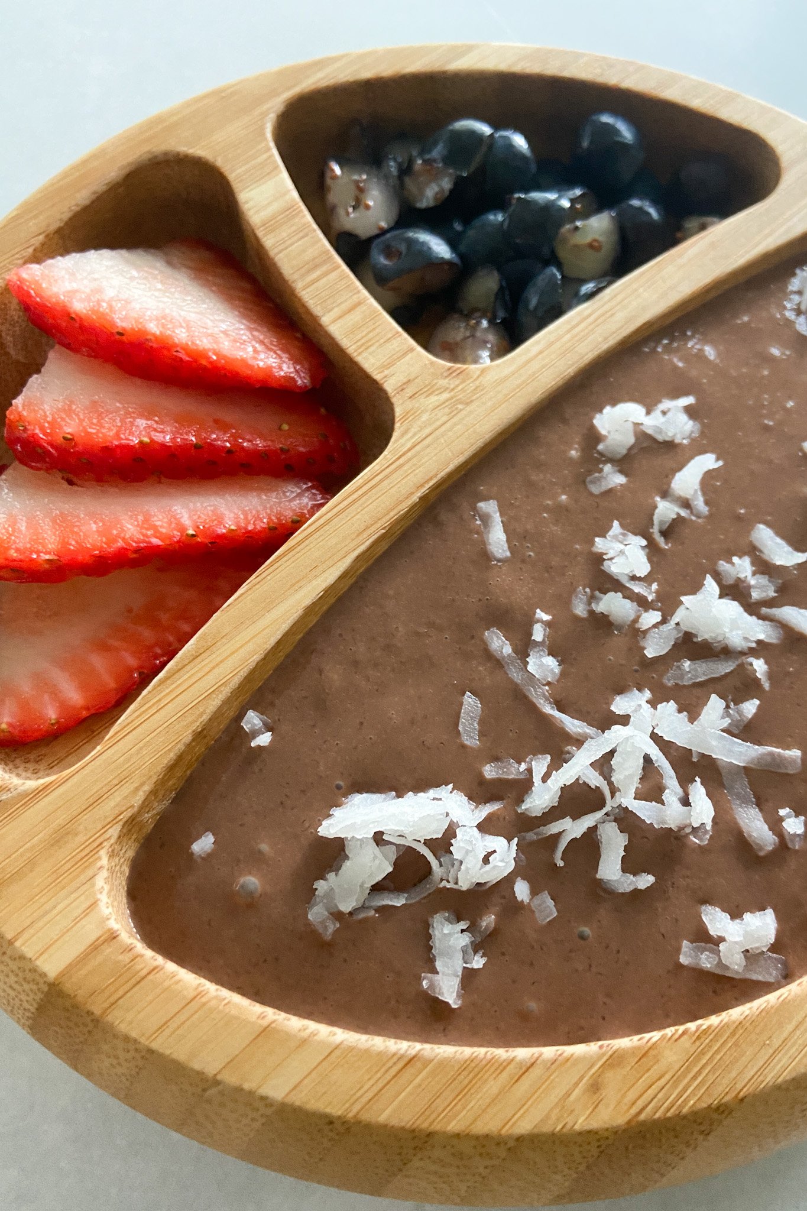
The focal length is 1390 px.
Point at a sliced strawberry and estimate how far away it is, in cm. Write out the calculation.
Location: (166, 426)
Edge pixels: (6, 414), (355, 446)
Apparent size = sqrt((355 - 6)**2 + (446 - 414)**2) = 350 px
Actual size ~ 4.1 cm
Depth = focal length * actual size / apparent size = 1390 * 4.1 / 350 = 16.3 cm
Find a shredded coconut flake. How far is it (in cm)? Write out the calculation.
Location: (403, 814)
Edge pixels: (321, 823), (500, 804)
Apparent size = sqrt((500 - 321)**2 + (823 - 804)**2) = 180 px
Actual size ~ 1.9 cm
Depth = focal length * actual size / apparent size = 1390 * 1.9 / 180 = 14.7 cm
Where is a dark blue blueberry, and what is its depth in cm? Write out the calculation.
Location: (544, 218)
Edge pixels: (508, 240), (589, 191)
Apparent size = sqrt((589 - 508)**2 + (240 - 191)**2) = 95 px
Actual size ~ 1.2 cm
Depth = focal length * actual size / apparent size = 1390 * 1.2 / 95 = 17.6 cm
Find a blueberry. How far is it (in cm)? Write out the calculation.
Location: (412, 262)
Edge pixels: (370, 256), (461, 266)
Apparent size = sqrt((461 - 370)**2 + (266 - 256)**2) = 92 px
Actual size ~ 1.1 cm
Depth = focal length * actual size / apparent size = 1390 * 1.1 / 92 = 16.6 cm
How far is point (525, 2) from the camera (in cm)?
22.8
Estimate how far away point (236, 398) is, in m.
0.166
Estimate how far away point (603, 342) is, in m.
0.164
